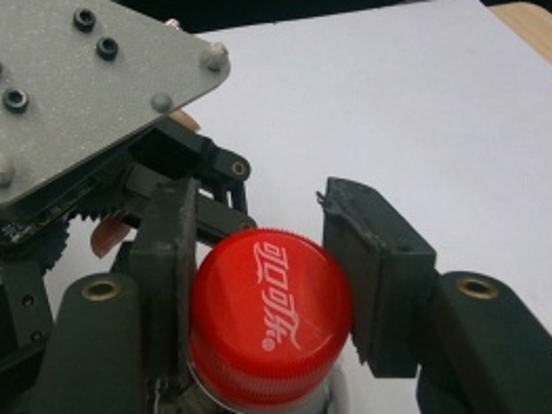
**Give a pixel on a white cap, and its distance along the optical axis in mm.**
No white cap in view, so I can't say.

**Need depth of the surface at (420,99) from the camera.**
In camera coordinates, the surface at (420,99) has a depth of 429 mm.

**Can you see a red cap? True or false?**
True

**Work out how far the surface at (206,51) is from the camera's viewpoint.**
Relative to the camera, the surface at (206,51) sits at a depth of 95 mm.

